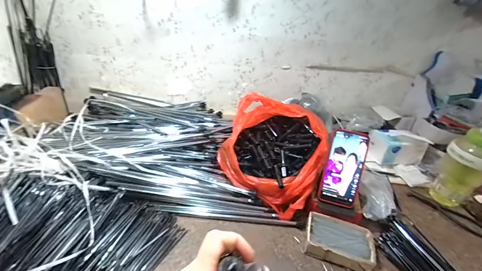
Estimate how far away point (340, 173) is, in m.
0.531
